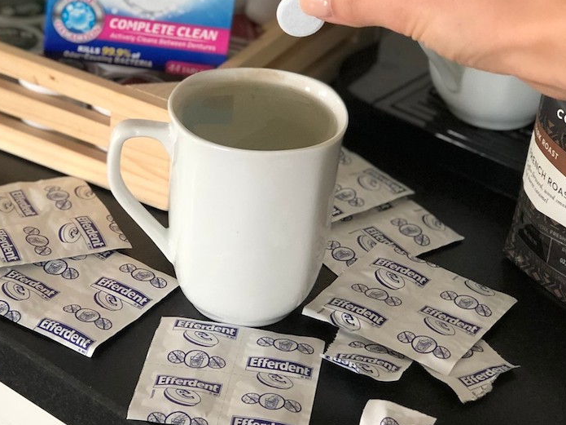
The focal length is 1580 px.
- What would you say the width of the white ceramic mug at pixel 239,204 is?
[1] 20.1 cm [2] 9.1 cm
- 2
- Is it the drip tray of coffee maker at pixel 427,116 or the denture tablet packet at pixel 72,297 that's closer to the camera?
[1] the denture tablet packet [2] the drip tray of coffee maker
- 1
- Next, the distance between the white ceramic mug at pixel 239,204 and the denture tablet packet at pixel 72,297.
[1] 37.4 cm [2] 9.9 cm [3] 5.1 cm [4] 19.3 cm
- 2
